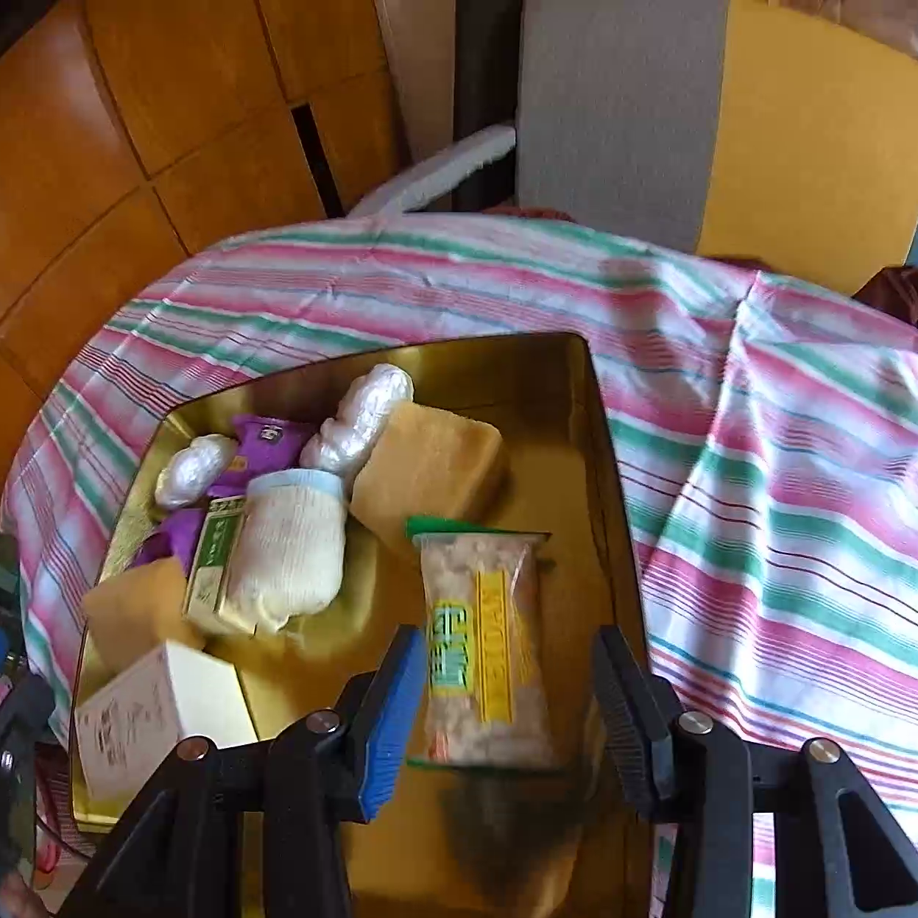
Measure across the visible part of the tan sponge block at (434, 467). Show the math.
True size ≈ 7.1 cm
Edges: (391, 549), (462, 417)
Size in pixels = √((462 - 391)² + (549 - 417)²) = 150 px
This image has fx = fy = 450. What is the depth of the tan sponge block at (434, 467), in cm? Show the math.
Distance from the camera = focal length · true size / size in pixels = 450 · 7.1 / 150 = 21.3 cm
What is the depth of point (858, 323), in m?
0.293
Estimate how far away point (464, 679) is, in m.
0.157
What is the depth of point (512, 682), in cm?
15.8
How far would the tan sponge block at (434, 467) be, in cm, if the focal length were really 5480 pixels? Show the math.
Distance from the camera = focal length · true size / size in pixels = 5480 · 7.1 / 150 = 259.4 cm
